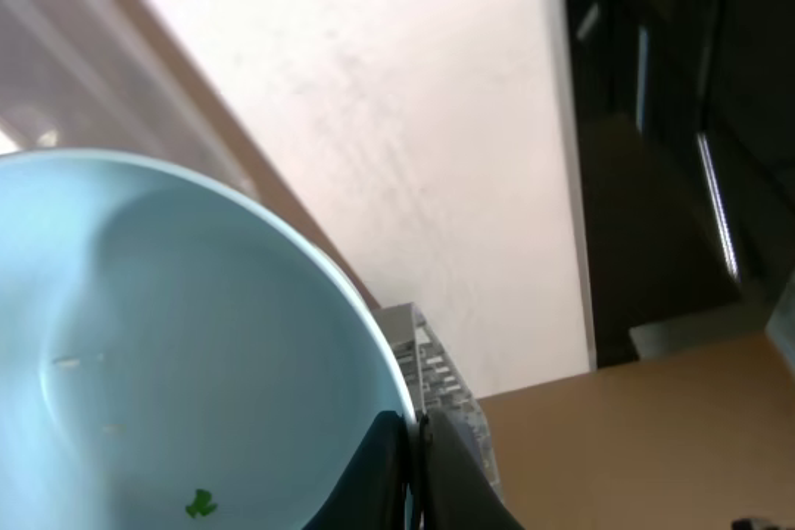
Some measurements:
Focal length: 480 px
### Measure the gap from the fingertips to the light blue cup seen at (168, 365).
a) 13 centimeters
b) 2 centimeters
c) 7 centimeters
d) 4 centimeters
c) 7 centimeters

